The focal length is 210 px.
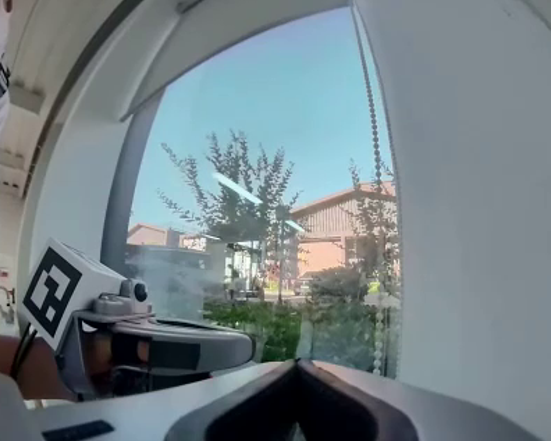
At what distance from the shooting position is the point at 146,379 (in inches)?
5.38

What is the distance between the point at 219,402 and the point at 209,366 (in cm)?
9.8

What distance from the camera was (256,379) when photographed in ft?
0.240

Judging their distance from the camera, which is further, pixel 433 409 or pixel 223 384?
pixel 223 384

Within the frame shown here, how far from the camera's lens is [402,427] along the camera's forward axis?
0.114 feet

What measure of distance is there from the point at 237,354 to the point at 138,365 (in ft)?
0.258

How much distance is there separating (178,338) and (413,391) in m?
0.149

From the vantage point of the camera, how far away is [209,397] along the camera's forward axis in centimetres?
5.8

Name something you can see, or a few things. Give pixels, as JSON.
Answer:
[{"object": "chain", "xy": [376, 159]}, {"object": "white band", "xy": [233, 22]}]

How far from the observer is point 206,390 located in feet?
0.208

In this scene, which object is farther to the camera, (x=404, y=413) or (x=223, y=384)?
(x=223, y=384)

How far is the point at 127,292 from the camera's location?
177 millimetres

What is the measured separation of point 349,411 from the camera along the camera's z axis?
53mm

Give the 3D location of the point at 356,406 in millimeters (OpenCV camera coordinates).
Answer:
(27, 64, 51)

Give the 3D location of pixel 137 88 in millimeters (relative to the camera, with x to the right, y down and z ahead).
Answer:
(-502, -488, 655)

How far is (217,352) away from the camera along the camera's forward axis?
139mm
